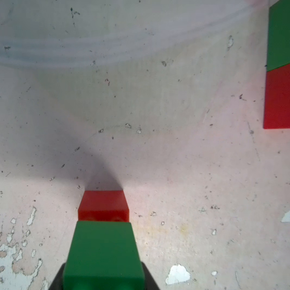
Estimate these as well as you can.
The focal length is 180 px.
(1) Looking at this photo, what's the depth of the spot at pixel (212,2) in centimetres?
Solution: Roughly 14.7 centimetres
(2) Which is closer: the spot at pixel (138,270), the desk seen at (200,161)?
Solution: The spot at pixel (138,270)
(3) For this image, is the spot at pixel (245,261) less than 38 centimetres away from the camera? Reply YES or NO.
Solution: YES
